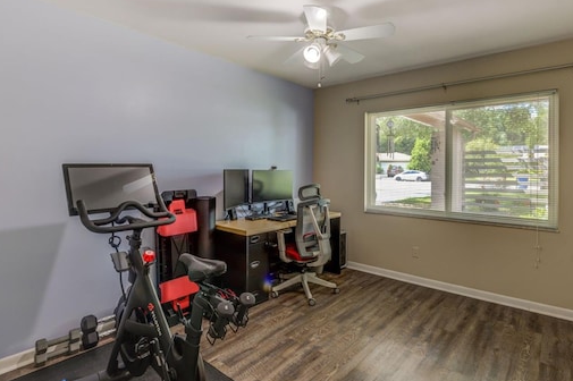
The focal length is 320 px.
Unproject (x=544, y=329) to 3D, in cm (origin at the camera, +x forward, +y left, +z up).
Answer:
(291, -221, -119)

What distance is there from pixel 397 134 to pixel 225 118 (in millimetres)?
2191

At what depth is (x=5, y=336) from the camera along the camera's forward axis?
7.09ft

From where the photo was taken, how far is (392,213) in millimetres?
4143

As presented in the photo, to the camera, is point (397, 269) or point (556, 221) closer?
point (556, 221)

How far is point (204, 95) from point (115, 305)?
84.0 inches

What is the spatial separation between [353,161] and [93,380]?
11.8 feet

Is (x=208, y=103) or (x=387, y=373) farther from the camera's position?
(x=208, y=103)

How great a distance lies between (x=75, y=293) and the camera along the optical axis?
8.11 ft

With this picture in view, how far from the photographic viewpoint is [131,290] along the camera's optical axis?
196 cm

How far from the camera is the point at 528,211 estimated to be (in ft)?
10.8

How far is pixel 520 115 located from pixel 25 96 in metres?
4.29

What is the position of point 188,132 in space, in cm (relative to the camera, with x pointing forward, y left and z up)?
(320, 99, 59)

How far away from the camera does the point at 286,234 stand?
3774mm

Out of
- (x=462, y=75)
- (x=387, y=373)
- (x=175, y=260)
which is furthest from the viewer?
(x=462, y=75)

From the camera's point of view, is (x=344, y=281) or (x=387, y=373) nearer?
(x=387, y=373)

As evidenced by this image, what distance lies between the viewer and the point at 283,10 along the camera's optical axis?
2383mm

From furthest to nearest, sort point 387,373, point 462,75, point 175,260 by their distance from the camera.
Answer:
point 462,75, point 175,260, point 387,373

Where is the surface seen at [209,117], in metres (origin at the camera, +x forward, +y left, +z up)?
(3.38, 0.82, 0.78)

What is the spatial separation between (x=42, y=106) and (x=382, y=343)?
314 cm

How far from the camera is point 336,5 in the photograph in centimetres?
230

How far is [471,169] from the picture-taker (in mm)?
3598

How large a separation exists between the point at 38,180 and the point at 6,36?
99 cm
